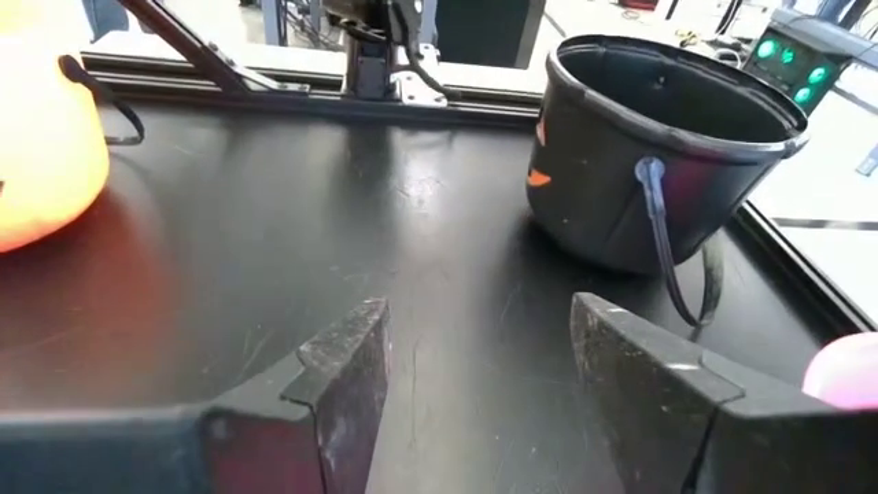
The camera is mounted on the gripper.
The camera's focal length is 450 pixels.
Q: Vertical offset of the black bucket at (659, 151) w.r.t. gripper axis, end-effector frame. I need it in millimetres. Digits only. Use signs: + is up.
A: +15
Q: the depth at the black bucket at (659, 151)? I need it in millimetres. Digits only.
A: 258
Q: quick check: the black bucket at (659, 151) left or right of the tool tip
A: right
